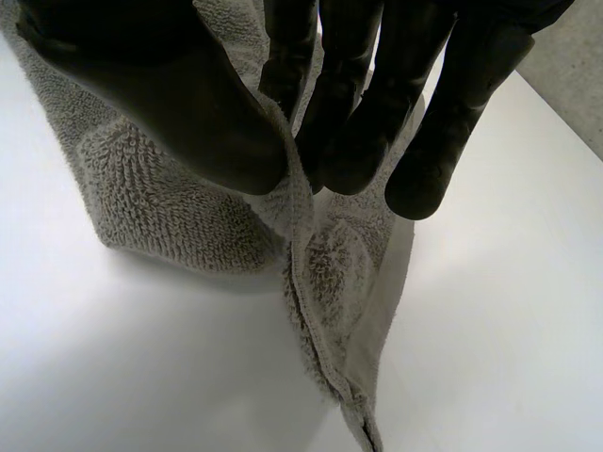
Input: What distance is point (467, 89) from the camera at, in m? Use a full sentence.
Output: Point (467, 89) has a depth from the camera of 0.105 m.
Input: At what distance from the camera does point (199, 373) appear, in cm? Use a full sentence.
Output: Point (199, 373) sits 17.4 cm from the camera.
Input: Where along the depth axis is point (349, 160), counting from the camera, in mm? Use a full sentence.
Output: From the lens, point (349, 160) is about 107 mm away.
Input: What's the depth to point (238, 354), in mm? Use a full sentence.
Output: Looking through the camera, point (238, 354) is about 184 mm away.
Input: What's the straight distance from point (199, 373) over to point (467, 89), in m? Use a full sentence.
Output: The estimated distance from point (467, 89) to point (199, 373) is 0.160 m.
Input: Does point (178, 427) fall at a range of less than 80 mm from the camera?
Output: No.
